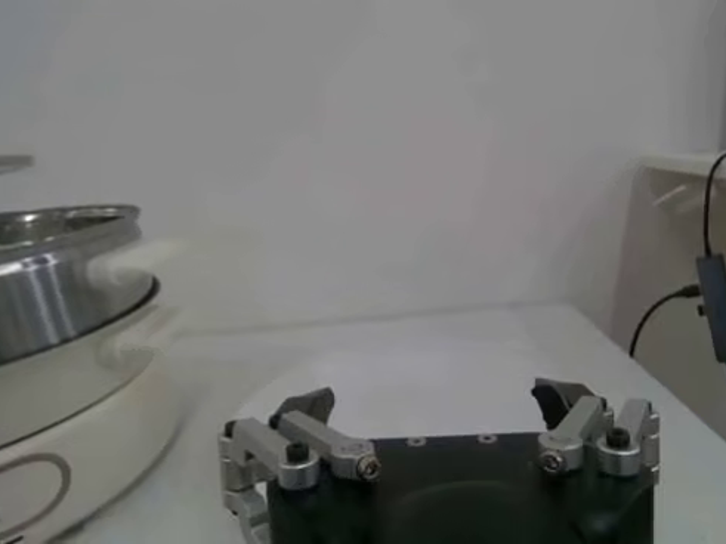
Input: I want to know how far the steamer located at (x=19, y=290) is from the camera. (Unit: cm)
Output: 34.9
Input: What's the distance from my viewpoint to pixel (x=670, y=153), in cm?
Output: 69.4
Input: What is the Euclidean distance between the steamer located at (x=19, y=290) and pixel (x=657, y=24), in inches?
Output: 31.1
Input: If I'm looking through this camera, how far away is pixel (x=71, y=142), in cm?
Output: 69.3
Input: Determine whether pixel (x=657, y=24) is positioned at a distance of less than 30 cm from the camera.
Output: no
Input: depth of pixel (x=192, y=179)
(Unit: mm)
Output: 708
